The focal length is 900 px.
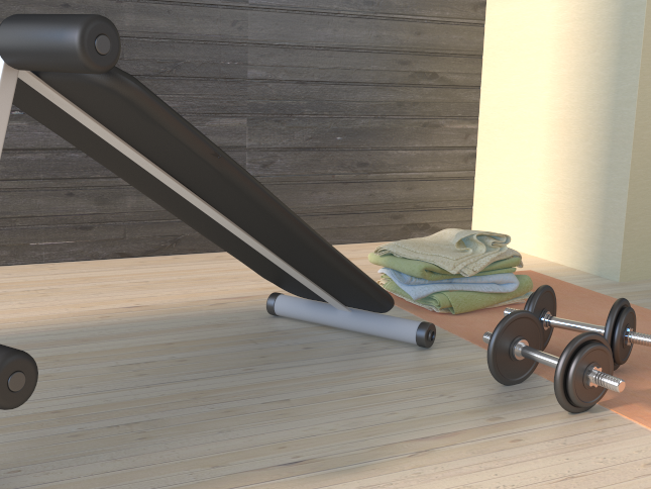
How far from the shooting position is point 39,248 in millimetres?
3051

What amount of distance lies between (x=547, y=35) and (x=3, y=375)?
2.65 metres

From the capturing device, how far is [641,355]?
225cm

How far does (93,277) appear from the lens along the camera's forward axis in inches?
114

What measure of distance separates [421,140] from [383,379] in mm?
1785

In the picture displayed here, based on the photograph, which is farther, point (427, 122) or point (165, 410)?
point (427, 122)

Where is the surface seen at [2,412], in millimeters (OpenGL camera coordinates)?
(-633, -330, -1779)

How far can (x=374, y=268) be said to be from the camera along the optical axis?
3.16 meters

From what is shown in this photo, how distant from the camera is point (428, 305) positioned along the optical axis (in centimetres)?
261

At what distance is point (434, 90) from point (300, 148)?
0.63 m

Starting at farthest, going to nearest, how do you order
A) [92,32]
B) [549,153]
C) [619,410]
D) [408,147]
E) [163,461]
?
[408,147]
[549,153]
[619,410]
[163,461]
[92,32]

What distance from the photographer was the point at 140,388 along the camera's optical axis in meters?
1.93

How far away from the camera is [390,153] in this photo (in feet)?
11.8

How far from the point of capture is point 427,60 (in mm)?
3578

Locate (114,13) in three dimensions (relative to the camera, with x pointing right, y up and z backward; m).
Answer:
(-0.70, 0.77, -3.01)

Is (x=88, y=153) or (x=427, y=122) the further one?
(x=427, y=122)

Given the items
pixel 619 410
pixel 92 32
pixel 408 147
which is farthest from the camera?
pixel 408 147

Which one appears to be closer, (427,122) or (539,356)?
(539,356)

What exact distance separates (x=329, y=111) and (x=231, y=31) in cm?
49

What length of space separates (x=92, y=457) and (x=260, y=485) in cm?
32

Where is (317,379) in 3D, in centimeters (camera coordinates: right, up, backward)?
(-2, -30, -202)

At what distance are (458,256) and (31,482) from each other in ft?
4.81

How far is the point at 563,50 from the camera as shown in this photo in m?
3.25
